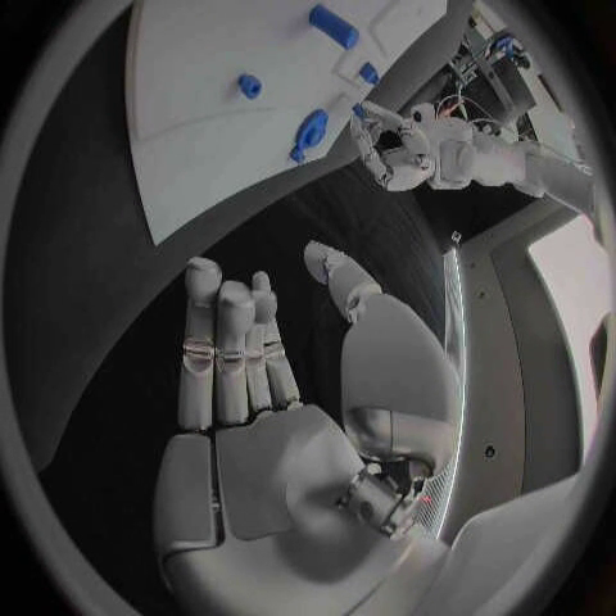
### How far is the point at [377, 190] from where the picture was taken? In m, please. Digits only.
1.326

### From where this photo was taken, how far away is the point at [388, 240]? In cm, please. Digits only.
121.1

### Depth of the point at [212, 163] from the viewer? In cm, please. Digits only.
14.1

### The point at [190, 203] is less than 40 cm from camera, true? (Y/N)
Y

